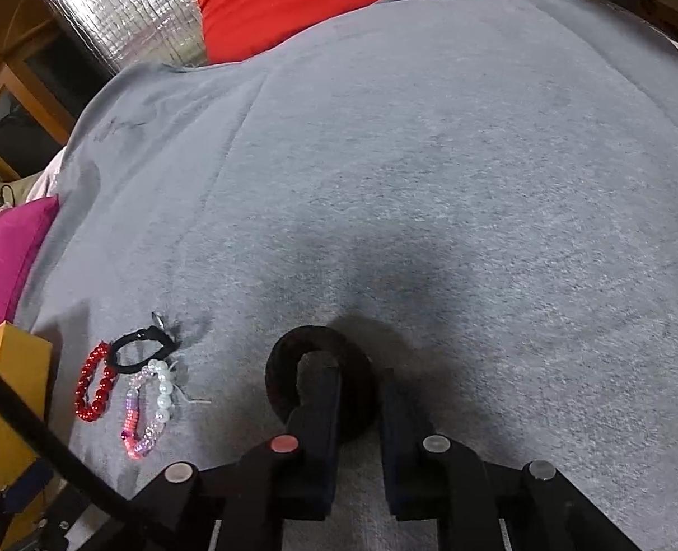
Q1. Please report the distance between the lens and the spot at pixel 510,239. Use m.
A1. 0.137 meters

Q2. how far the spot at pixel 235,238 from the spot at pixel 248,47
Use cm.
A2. 53.6 centimeters

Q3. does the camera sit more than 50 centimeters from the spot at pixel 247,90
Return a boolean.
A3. False

